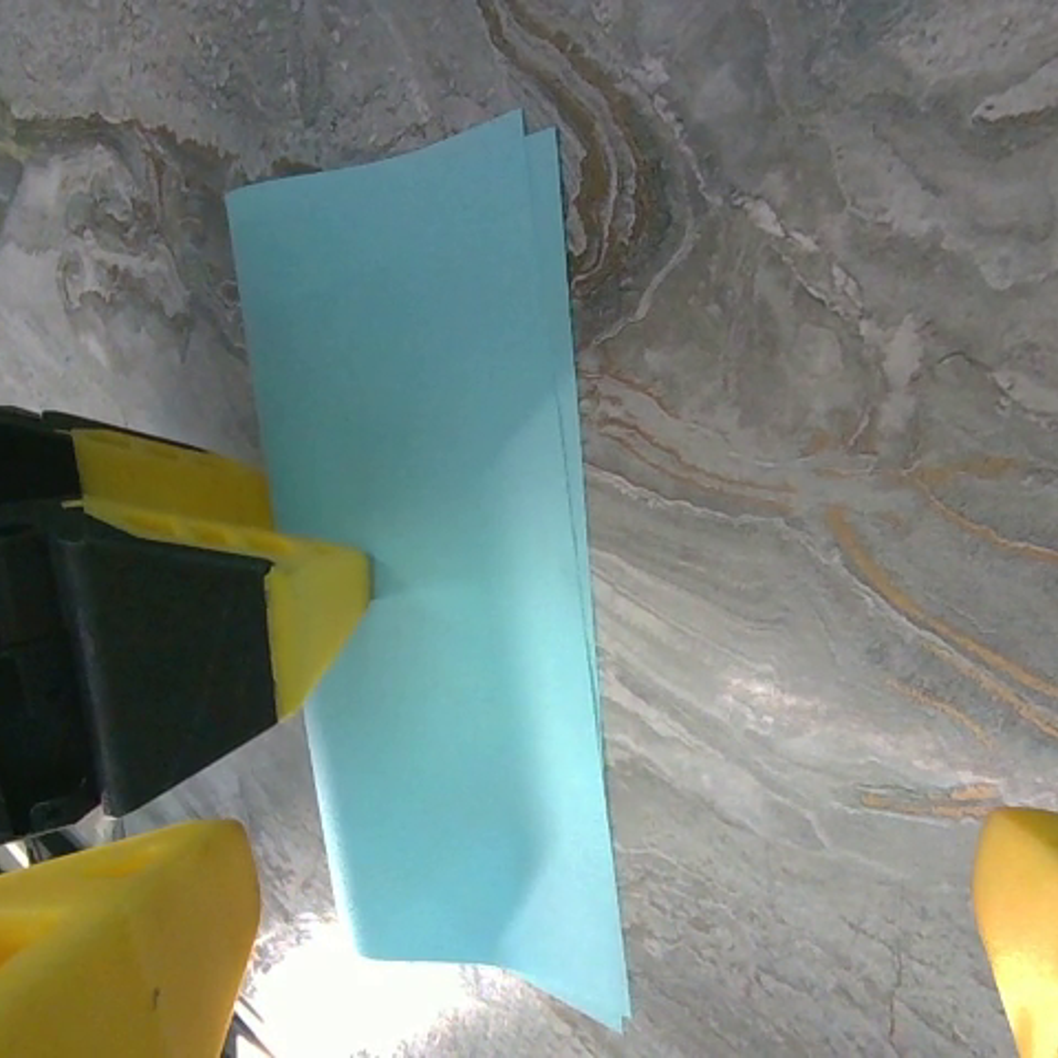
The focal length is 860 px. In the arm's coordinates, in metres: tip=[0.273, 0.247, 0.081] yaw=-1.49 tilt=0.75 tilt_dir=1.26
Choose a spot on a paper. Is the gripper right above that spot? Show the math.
Paper: pixel (437, 552)
Spot straight below the gripper: (872, 686)
Offset right in the image ~ -0.105 m
Offset up in the image ~ 0.011 m
Image right, in the arm's axes = (cos(yaw), sin(yaw)) = (cos(-1.49), sin(-1.49)) = (0.081, -0.997)
Image up, in the arm's axes = (-sin(yaw), cos(yaw)) = (0.997, 0.081)
Move = offset right * image right + offset up * image up = -0.105 * (0.081, -0.997) + 0.011 * (0.997, 0.081) = (0.002, 0.106) m
New position = tip + move = (0.273, 0.247) + (0.002, 0.106) = (0.275, 0.353) m
Distance to move = sqrt(0.002**2 + 0.106**2) = 0.106 m
Lined up (within 0.02 m)? 0.106 >= 0.02, so no
